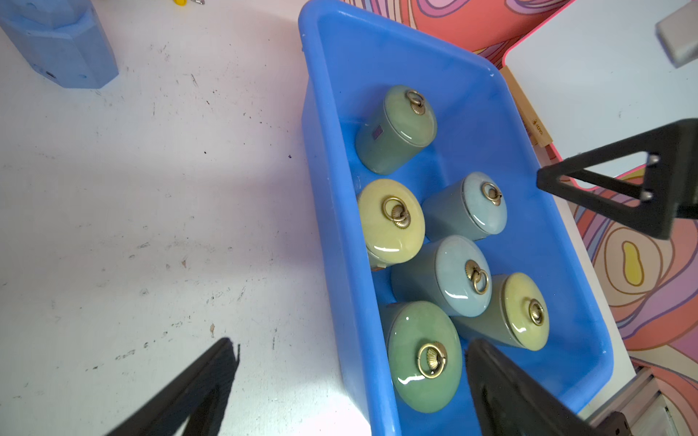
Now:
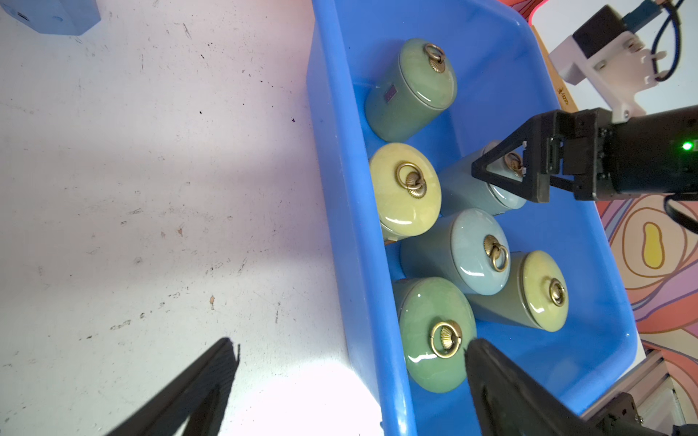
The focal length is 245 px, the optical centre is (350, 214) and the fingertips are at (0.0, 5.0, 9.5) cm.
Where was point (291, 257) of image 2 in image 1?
[287, 284]
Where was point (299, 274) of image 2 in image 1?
[295, 301]
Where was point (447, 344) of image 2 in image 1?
[433, 365]
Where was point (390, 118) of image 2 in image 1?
[377, 153]
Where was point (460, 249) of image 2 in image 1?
[444, 273]
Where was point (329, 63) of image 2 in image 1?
[319, 102]
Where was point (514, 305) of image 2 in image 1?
[497, 326]
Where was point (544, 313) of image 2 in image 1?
[526, 333]
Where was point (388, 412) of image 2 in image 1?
[377, 430]
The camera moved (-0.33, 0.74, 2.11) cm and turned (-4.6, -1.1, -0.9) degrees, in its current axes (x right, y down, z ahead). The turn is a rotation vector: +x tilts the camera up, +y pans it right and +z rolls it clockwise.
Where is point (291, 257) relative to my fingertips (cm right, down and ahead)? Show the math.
Same point in image 1: (287, 284)
Lens distortion: small
Without the rotation = (287, 284) rotated by (4.6, 1.1, 0.9) degrees = (292, 262)
Disparity in y = 262 − 257 = 5 px, too small to triangulate
Estimated depth ≈ 24.5 cm
Right of the camera ≈ -6.0 cm
Down from the camera ≈ 4.1 cm
From the fingertips = (right, down, depth) − fingertips = (-6.0, 4.1, 24.5) − (0.0, 5.0, 9.5) = (-6.0, -0.9, 15.0) cm
Between the fingers? no
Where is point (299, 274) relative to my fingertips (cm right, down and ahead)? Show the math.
Same point in image 1: (295, 301)
Lens distortion: small
Without the rotation = (295, 301) rotated by (4.6, 1.1, 0.9) degrees = (300, 278)
Disparity in y = 278 − 274 = 4 px, too small to triangulate
Estimated depth ≈ 24.5 cm
Right of the camera ≈ -5.1 cm
Down from the camera ≈ 5.7 cm
From the fingertips = (right, down, depth) − fingertips = (-5.1, 5.7, 24.5) − (0.0, 5.0, 9.5) = (-5.1, 0.7, 15.0) cm
Between the fingers? no
